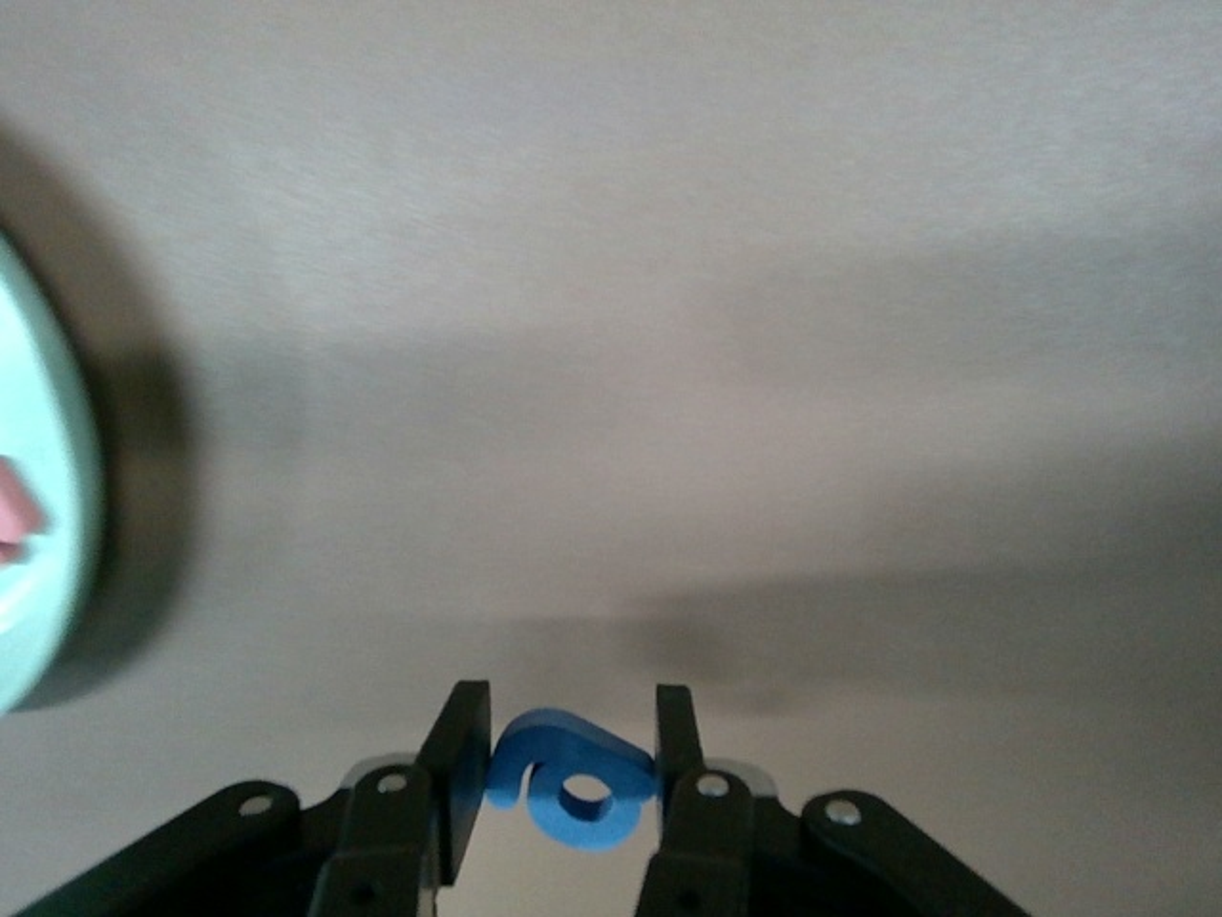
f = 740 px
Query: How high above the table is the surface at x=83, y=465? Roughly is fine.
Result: 3cm.
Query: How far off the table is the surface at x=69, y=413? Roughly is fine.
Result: 3cm.
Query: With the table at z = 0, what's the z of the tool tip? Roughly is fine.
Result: 5cm.
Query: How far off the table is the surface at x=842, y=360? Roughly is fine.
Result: 0cm.
